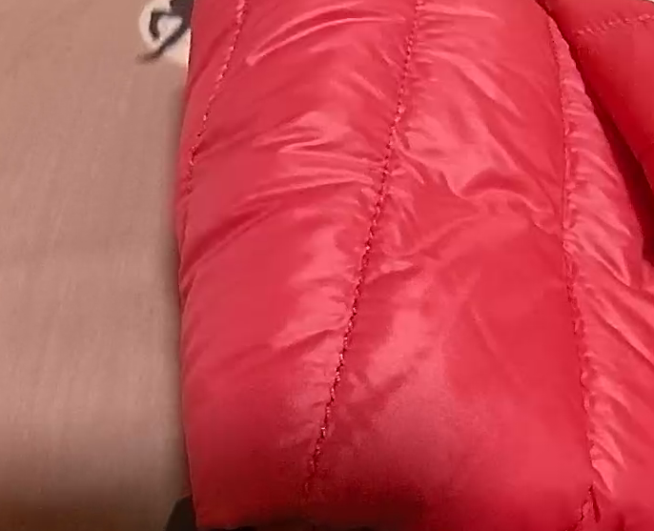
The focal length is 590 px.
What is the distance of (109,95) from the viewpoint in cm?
18.6

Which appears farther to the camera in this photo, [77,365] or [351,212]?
[77,365]

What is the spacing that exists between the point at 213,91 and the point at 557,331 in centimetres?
8.3

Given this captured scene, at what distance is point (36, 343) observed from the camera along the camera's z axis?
0.122 m

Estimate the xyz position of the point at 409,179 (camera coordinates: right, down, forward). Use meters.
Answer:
(0.015, -0.016, 0.108)

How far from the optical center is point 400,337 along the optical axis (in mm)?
90

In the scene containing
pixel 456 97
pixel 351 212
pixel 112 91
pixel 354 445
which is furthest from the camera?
pixel 112 91

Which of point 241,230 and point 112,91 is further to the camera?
point 112,91

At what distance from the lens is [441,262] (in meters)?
0.101

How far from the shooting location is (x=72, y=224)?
146 mm

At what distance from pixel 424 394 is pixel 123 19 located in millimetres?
206

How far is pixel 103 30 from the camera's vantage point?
0.692 ft

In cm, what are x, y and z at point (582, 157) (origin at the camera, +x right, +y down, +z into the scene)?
(6.6, -2.9, 14.3)

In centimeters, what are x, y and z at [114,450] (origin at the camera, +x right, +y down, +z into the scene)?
(-4.4, 3.8, 11.2)

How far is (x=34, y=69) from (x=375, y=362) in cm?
17.1

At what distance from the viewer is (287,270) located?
0.094 m

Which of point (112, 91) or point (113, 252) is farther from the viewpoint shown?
point (112, 91)

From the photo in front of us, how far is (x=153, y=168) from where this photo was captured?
0.170m

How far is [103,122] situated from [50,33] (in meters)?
0.064

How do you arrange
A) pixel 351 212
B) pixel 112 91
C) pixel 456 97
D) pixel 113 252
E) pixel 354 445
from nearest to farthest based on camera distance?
pixel 354 445
pixel 351 212
pixel 456 97
pixel 113 252
pixel 112 91

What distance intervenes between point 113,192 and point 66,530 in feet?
0.308

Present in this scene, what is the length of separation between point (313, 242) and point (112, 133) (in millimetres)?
108

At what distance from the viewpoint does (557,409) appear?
0.096 metres
